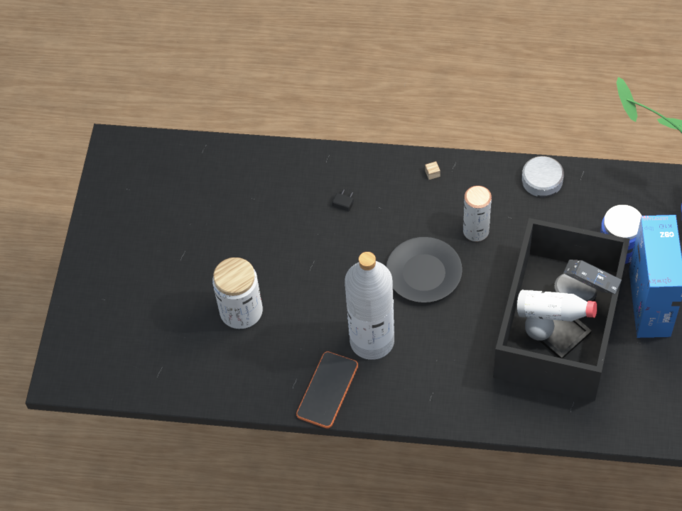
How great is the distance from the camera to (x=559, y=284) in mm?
3004

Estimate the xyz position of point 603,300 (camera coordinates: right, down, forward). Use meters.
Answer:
(0.522, 0.090, 3.035)

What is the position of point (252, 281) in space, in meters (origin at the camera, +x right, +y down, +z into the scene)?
(-0.170, 0.050, 2.931)

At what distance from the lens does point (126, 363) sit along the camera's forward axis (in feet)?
9.89

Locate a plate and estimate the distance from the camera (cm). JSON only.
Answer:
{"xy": [424, 269], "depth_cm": 309.0}

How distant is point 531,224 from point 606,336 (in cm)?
28.0

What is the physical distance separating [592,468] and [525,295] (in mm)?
769

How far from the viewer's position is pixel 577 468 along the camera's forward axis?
3.53m

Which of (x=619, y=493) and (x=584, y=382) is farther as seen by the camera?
(x=619, y=493)

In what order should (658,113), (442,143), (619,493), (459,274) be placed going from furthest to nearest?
(442,143)
(619,493)
(459,274)
(658,113)

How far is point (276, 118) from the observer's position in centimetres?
408.7

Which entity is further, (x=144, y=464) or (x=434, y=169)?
(x=144, y=464)

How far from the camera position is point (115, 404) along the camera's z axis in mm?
2969

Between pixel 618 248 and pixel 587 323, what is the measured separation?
6.25 inches

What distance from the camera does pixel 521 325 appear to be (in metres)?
3.01

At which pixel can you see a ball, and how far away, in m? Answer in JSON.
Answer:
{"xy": [539, 328], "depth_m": 2.939}

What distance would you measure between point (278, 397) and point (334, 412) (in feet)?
0.39

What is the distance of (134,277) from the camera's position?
311.6cm

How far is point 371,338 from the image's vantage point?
2917 millimetres
